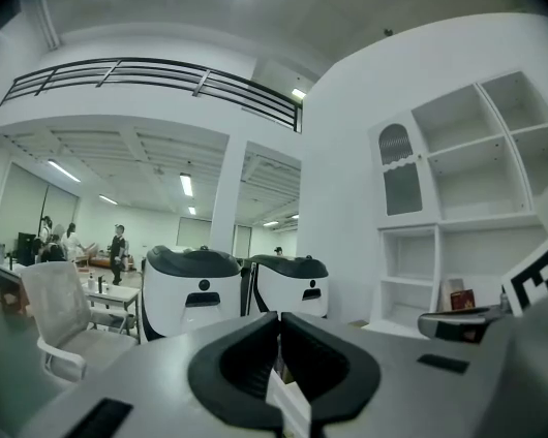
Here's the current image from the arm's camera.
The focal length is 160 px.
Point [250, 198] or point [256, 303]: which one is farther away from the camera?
point [250, 198]
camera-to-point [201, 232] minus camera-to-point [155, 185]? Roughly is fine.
7 ft
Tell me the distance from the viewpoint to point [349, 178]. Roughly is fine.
4 ft
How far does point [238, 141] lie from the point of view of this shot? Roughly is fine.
6 ft
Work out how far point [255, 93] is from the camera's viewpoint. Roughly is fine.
8 ft
